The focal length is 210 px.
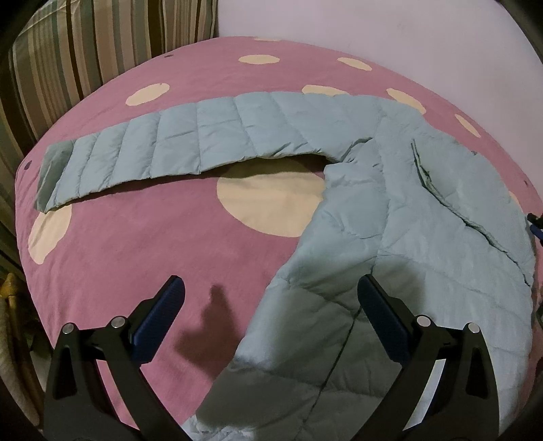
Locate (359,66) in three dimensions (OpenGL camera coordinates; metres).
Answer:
(0.266, 0.472, -0.466)

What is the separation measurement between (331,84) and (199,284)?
1.414 ft

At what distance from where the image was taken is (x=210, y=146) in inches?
8.30

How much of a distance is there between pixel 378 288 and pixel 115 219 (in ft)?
0.744

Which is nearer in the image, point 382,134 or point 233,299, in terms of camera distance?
point 233,299

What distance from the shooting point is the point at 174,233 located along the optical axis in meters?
0.167

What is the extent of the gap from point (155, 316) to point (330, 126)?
258 millimetres

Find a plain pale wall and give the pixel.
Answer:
(373, 26)

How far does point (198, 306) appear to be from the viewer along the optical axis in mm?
137

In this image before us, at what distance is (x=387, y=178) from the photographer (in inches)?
7.63

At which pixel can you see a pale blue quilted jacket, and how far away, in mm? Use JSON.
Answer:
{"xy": [424, 237], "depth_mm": 155}

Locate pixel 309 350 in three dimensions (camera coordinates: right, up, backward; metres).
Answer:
(0.022, -0.077, -0.106)

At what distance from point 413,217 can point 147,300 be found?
0.214 metres

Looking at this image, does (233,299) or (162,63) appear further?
(162,63)

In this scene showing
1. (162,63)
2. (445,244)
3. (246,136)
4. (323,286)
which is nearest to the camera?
(323,286)

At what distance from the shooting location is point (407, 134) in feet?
0.858

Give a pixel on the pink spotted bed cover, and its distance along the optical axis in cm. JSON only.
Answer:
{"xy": [135, 244], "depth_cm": 15.8}

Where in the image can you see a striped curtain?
(85,44)

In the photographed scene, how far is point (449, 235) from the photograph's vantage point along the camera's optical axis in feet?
0.526

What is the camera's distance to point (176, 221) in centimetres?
17.4

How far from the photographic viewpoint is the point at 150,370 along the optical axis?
10.5 centimetres
